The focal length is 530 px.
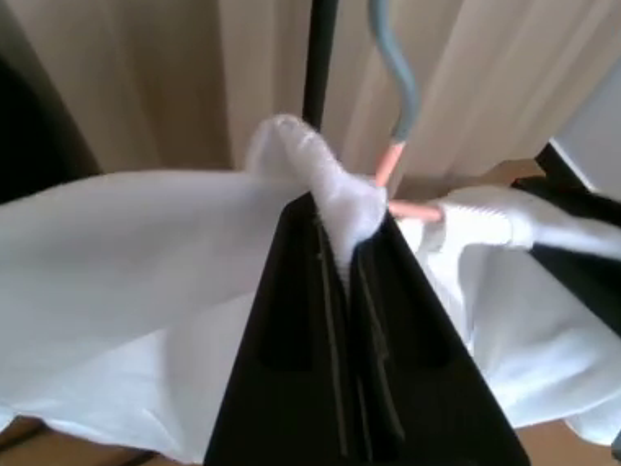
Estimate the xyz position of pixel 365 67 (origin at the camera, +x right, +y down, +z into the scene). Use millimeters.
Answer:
(78, -242, 780)

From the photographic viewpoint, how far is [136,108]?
671 mm

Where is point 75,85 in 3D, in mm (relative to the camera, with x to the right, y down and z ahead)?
(-255, -160, 567)

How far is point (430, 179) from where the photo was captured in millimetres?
1356

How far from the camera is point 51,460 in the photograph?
1198 millimetres

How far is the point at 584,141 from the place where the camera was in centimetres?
147.8

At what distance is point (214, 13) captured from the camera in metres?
0.58

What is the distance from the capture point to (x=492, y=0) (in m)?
0.76

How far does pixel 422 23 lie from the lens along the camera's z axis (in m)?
0.73

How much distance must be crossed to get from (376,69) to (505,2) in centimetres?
20.8

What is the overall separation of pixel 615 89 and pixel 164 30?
1183 millimetres

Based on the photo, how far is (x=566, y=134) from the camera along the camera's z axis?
1.52m

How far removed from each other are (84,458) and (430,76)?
1.11 meters

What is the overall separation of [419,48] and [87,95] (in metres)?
0.47

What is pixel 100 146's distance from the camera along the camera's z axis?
66.2 centimetres

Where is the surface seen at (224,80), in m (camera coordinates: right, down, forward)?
(-0.113, -0.199, 0.692)
